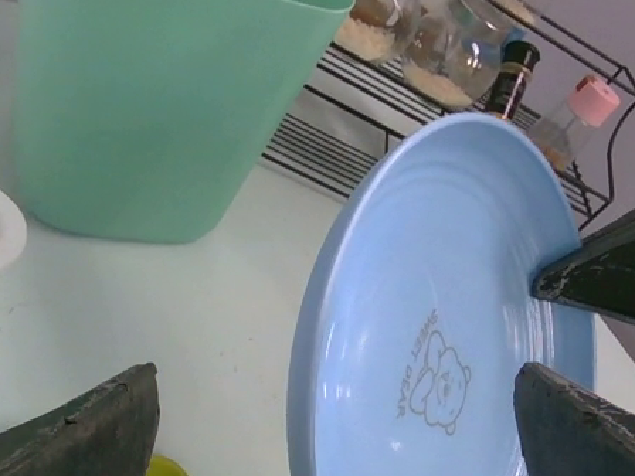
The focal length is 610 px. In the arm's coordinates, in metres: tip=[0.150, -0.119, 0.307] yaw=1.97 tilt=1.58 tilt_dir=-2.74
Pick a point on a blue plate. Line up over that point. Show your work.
Blue plate: at (423, 327)
Going straight down, the gripper lands at: (303, 413)
Offset right in the picture ≈ 0.056 m
Offset up in the picture ≈ 0.061 m
Picture right, in the arm's axes = (cos(yaw), sin(yaw)) = (cos(1.97), sin(1.97)) = (-0.389, 0.921)
Picture up, in the arm's axes = (-sin(yaw), cos(yaw)) = (-0.921, -0.389)
Move = offset right × picture right + offset up × picture up = 0.056 × (-0.389, 0.921) + 0.061 × (-0.921, -0.389) = (-0.078, 0.028) m
Target = tip + move = (0.150, -0.119) + (-0.078, 0.028) = (0.072, -0.091) m
Length of the move = √((-0.078)² + 0.028²) = 0.083 m
Lined up to begin with (within 0.02 m)? 0.083 ≥ 0.02, so no
